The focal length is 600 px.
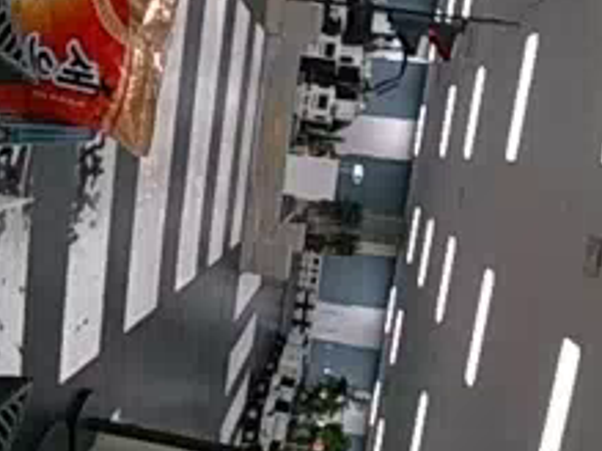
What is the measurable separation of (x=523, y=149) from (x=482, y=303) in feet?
5.39

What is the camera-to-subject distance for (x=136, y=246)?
3.19m

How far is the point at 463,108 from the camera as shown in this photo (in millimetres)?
9420

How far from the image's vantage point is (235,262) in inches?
251.42

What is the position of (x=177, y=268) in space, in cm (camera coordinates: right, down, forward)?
(-87.2, 29.9, 411.8)

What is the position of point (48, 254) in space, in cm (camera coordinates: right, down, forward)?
(-97.6, 11.2, 221.2)

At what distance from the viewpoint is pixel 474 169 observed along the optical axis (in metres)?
7.94

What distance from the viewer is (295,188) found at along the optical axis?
29.229ft

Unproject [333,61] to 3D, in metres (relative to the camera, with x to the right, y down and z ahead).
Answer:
(0.470, -2.457, 9.062)

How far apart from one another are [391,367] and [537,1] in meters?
8.21

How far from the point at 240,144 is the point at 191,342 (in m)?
2.00

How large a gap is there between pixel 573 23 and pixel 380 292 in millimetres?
10158

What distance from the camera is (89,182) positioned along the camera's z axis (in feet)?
8.19

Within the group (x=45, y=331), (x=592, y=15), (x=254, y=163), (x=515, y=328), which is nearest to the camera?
(x=45, y=331)

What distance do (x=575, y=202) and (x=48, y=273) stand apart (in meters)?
3.66

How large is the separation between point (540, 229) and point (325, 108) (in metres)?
4.68

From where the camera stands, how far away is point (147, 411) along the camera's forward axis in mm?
3860

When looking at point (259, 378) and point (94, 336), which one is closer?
point (94, 336)

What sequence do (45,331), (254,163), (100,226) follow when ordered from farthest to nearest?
(254,163) > (100,226) > (45,331)

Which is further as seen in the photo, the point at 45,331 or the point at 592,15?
the point at 592,15

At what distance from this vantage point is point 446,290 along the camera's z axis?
337.90 inches

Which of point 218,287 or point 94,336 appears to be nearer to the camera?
point 94,336

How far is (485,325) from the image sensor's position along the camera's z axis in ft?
20.66
